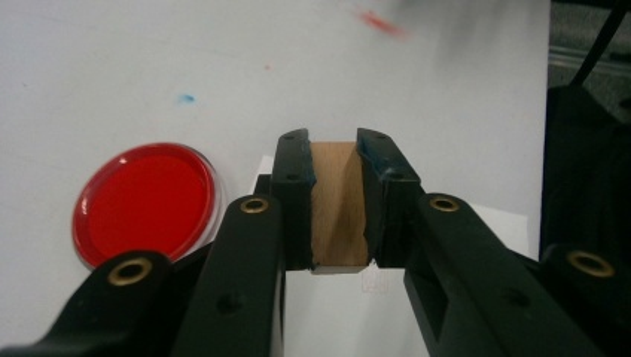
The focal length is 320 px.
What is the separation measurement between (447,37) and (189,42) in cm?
19.3

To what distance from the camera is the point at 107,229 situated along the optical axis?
0.548ft

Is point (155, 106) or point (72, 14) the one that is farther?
point (72, 14)

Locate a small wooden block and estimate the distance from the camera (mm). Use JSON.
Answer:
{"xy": [338, 204], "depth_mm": 97}

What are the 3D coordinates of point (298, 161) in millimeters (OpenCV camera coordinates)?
(-5, -5, 91)

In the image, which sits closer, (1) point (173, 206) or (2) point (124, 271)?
(2) point (124, 271)

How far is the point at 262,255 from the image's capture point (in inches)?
2.42

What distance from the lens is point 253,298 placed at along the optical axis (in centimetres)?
5.2

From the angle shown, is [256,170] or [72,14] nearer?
[256,170]

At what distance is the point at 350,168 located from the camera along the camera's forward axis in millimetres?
101

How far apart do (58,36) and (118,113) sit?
0.112 m

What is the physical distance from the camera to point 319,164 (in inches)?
3.97

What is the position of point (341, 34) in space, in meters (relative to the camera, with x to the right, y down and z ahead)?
(0.019, -0.107, 0.240)

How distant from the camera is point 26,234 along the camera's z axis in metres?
0.184

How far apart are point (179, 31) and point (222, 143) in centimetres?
11.8

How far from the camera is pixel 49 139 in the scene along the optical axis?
0.705ft

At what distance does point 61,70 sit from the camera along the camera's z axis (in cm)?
24.4

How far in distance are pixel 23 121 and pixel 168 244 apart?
0.533ft

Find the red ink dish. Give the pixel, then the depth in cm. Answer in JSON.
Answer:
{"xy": [145, 203], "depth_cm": 17.3}
